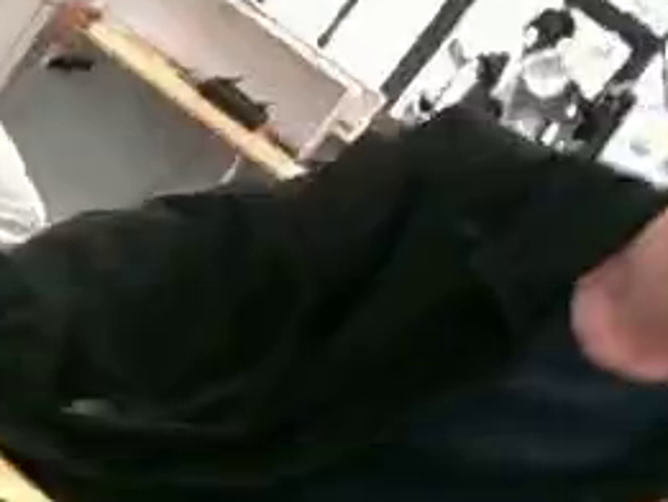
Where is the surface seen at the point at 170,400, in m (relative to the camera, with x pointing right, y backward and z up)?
(-0.121, -0.798, -0.109)

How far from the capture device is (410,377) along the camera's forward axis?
2.668ft

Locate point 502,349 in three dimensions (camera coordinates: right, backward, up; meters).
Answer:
(0.117, -0.819, -0.070)

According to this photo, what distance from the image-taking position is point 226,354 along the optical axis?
0.814 m

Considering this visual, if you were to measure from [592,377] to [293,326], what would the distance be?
0.700 ft

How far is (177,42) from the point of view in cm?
272.1

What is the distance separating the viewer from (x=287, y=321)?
0.818m

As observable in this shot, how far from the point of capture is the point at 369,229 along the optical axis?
82.5cm

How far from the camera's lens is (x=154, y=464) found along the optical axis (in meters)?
0.786

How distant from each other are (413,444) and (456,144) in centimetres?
22.5

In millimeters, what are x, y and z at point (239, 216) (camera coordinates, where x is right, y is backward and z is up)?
(-73, -824, 26)

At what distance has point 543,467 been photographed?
32.19 inches

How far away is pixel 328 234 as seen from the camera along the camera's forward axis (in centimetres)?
82.2

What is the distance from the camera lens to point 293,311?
818mm
